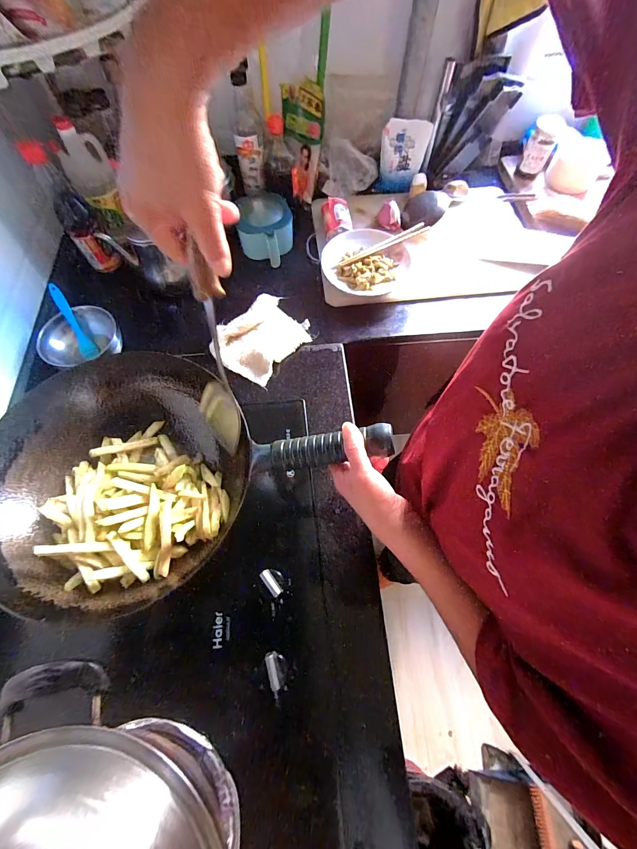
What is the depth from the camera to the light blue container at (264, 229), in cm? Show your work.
Edge pixels: (272, 193), (272, 268)
Real size across the line of sight ≈ 16.8 cm
Size in the image = 268 - 193 = 75 px
Focal length ≈ 330 px
Distance = focal length · real size / size in the image = 330 · 16.8 / 75 = 73.9 cm
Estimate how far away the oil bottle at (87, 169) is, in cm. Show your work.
Edge pixels: (59, 116), (111, 210)
Real size across the line of sight ≈ 21.4 cm
Size in the image = √((111 - 59)² + (210 - 116)²) = 107 px
Distance = focal length · real size / size in the image = 330 · 21.4 / 107 = 66.0 cm
